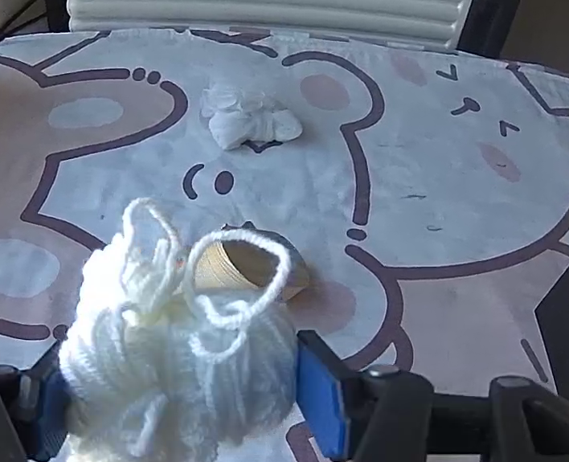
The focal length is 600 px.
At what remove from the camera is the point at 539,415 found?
91 millimetres

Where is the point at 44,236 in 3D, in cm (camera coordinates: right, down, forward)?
(-17.3, 0.5, 41.1)

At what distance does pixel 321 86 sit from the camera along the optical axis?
1.804ft

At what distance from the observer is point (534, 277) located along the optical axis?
0.44 meters

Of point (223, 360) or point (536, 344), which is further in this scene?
point (536, 344)

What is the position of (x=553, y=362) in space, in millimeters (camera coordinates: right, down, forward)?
(192, 92, 387)

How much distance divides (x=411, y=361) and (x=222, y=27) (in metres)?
0.38

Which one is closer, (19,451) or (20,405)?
(19,451)

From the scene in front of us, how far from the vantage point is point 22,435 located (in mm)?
96

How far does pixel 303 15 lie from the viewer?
22.95 inches

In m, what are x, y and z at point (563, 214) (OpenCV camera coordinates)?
(0.249, -0.012, 0.492)

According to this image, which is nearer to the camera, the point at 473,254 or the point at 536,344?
the point at 536,344

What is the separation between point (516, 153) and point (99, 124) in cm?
38.0

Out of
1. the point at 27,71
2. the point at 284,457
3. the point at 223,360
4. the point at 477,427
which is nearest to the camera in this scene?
the point at 477,427

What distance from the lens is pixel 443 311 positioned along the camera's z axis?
1.352 ft

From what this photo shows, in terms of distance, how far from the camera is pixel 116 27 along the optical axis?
22.39 inches

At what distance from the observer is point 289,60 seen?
1.845 feet

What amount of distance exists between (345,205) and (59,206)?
21.8 centimetres

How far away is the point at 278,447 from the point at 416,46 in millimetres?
429

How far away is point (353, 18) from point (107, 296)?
0.53 m

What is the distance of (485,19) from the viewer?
0.60 metres

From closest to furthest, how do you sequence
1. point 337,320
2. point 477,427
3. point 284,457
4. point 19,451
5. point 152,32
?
point 19,451
point 477,427
point 284,457
point 337,320
point 152,32
